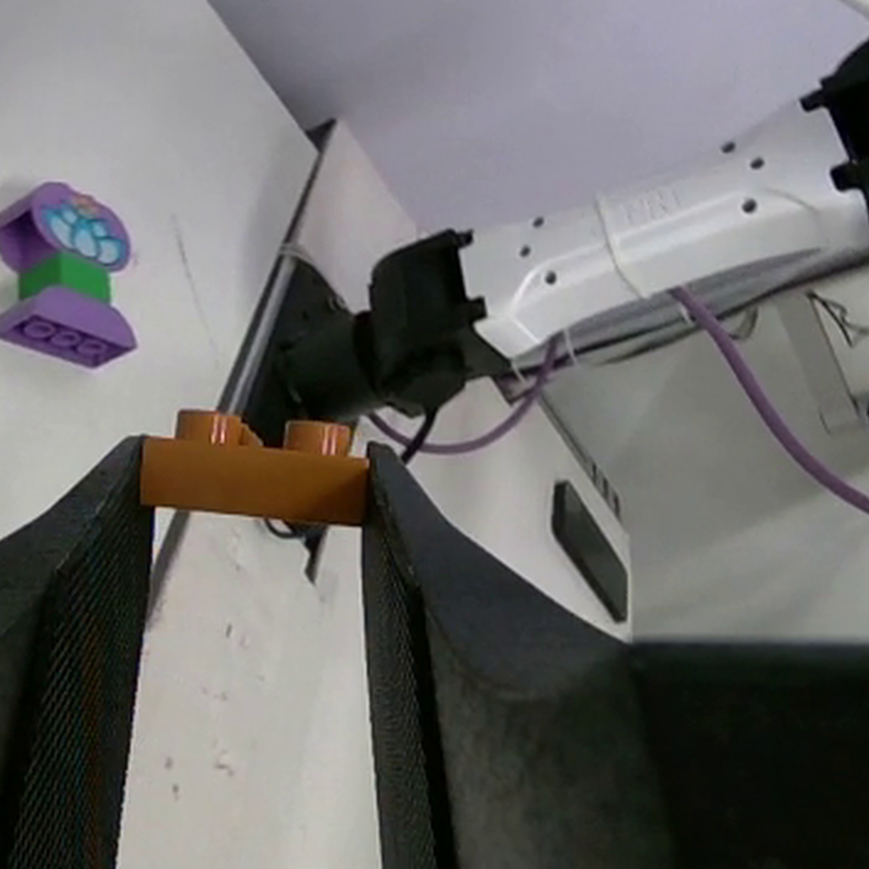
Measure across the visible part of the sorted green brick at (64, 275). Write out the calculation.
Physical size: about 4.2 cm
Endpoints: (20, 274), (109, 277)
Size in pixels = sqrt((109 - 20)^2 + (277 - 274)^2) = 89 px
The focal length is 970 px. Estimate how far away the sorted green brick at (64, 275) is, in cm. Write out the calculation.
Distance = focal length * physical size / size in pixels = 970 * 4.2 / 89 = 45.8 cm
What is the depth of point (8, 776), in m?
0.073
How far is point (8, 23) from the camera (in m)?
0.532
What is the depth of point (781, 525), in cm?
113.5
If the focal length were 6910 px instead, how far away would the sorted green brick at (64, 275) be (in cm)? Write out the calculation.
Distance = focal length * physical size / size in pixels = 6910 * 4.2 / 89 = 326.1 cm
